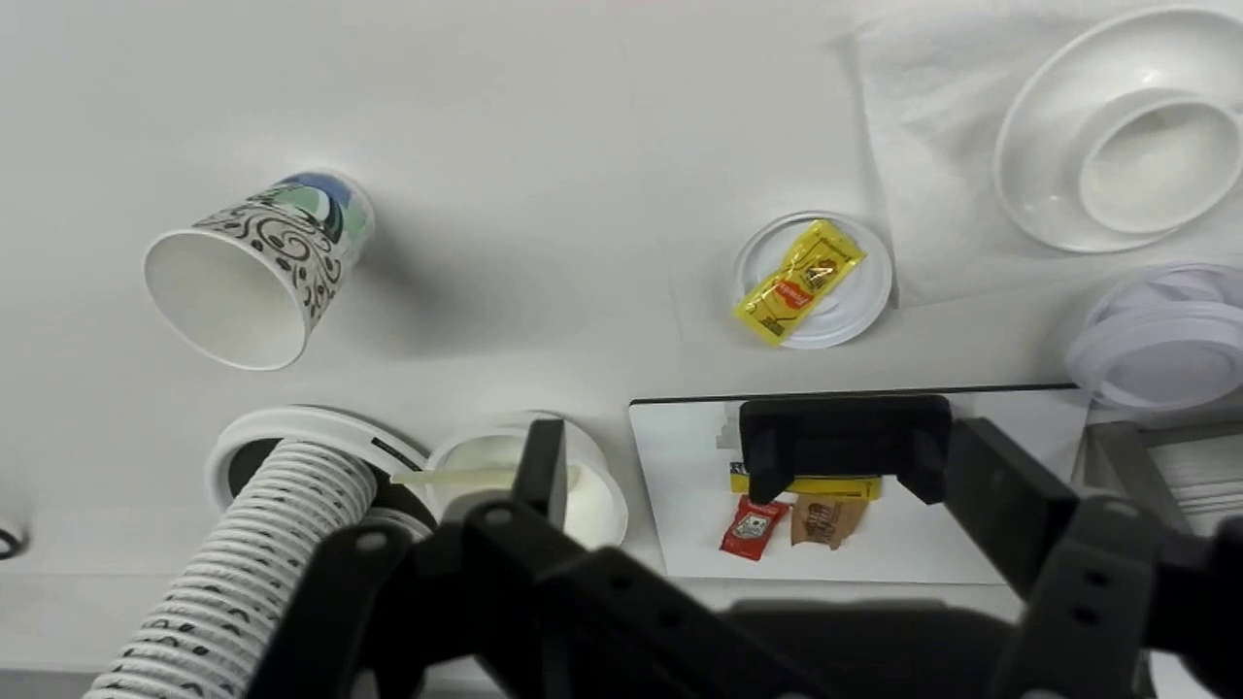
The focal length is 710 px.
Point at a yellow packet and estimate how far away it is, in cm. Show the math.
Location: (822, 258)
Endpoints: (752, 329), (843, 234)
Apparent size = √((843 − 752)² + (329 − 234)²) = 132 px
Actual size ≈ 7.8 cm
Depth = focal length × actual size / apparent size = 710 × 7.8 / 132 = 42.0 cm
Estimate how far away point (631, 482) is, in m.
0.571
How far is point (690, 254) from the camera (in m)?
0.440
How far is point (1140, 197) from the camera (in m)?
0.355
